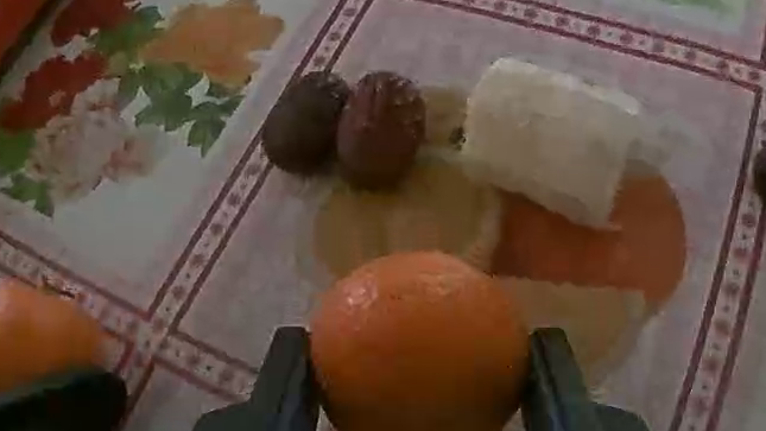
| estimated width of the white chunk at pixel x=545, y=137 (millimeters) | 36 |
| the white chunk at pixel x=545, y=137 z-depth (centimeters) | 15 |
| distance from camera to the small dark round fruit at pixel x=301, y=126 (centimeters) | 17 |
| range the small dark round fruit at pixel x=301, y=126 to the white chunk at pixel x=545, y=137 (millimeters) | 59 |
